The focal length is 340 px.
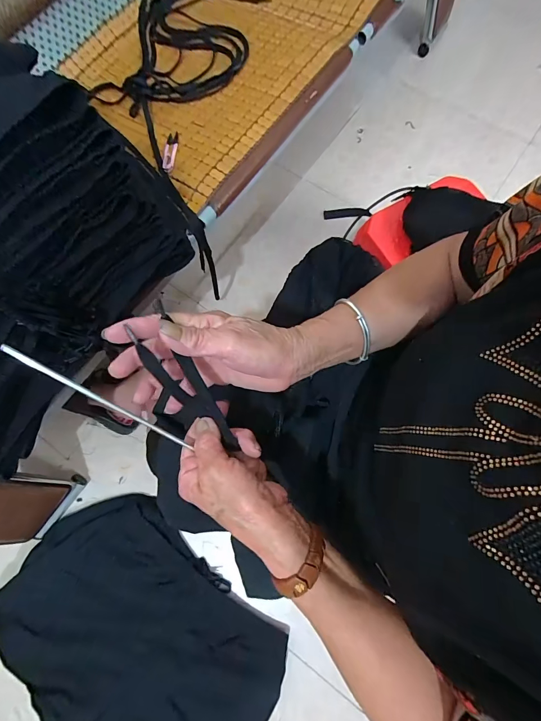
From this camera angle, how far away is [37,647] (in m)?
0.695

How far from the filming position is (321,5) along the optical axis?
754mm

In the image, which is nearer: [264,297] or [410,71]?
[264,297]

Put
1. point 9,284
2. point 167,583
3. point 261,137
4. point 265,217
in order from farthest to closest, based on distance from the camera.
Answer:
1. point 265,217
2. point 167,583
3. point 261,137
4. point 9,284

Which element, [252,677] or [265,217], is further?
[265,217]

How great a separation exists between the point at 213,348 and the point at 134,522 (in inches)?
27.70

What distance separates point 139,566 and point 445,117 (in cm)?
153.3

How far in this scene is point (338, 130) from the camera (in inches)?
41.29

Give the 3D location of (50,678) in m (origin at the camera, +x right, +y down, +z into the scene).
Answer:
(-0.439, 0.634, 0.674)

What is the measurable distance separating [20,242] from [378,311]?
0.405 metres

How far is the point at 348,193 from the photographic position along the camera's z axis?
3.449 ft

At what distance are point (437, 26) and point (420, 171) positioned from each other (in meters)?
0.664

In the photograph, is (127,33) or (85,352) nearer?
(85,352)

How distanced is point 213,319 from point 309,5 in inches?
37.13

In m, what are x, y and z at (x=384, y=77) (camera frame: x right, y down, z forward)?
(0.347, -0.862, 1.030)

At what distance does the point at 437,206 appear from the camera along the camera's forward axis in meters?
0.596

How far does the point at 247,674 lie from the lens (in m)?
0.682

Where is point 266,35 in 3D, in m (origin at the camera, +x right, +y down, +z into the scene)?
(-0.009, -0.712, 0.741)

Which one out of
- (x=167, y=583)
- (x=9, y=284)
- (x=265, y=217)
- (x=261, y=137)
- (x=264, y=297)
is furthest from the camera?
(x=265, y=217)

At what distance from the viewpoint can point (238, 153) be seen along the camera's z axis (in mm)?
639

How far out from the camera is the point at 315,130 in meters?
0.966

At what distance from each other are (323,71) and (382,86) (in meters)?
0.493

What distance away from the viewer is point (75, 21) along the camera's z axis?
702 millimetres
